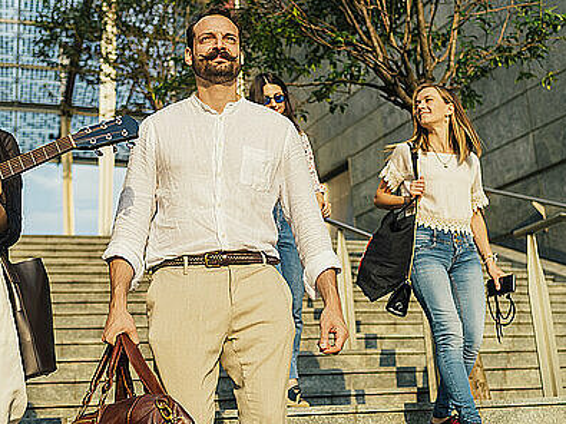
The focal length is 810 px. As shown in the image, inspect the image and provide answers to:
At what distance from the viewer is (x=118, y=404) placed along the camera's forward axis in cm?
224

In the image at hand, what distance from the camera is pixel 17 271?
2.55 meters

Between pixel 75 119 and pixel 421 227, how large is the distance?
19.9 metres

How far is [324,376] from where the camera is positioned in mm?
5453

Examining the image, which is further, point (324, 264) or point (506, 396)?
point (506, 396)

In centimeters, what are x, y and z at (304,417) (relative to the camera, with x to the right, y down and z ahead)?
(11, 110, 433)

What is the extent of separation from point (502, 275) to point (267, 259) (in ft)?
7.60

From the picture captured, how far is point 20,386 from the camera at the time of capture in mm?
2428

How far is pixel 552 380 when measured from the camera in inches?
215

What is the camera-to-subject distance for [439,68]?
1245 centimetres

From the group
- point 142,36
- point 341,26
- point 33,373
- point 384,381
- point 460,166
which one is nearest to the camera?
point 33,373

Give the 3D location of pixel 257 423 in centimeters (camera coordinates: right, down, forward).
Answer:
(-8, 64, 245)

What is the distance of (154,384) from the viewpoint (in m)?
2.26

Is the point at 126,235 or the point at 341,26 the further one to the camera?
the point at 341,26

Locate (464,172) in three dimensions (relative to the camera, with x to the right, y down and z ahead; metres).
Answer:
(0.96, -0.21, 4.35)

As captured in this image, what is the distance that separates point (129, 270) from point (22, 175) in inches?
18.3

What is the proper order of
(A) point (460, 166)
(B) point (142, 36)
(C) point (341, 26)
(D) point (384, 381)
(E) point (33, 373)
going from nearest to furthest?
1. (E) point (33, 373)
2. (A) point (460, 166)
3. (D) point (384, 381)
4. (C) point (341, 26)
5. (B) point (142, 36)

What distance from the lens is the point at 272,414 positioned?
8.05 feet

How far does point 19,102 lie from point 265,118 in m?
22.0

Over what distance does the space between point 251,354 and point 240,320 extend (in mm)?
112

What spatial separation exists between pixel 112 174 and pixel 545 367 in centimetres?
1408

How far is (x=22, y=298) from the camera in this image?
2.52 metres
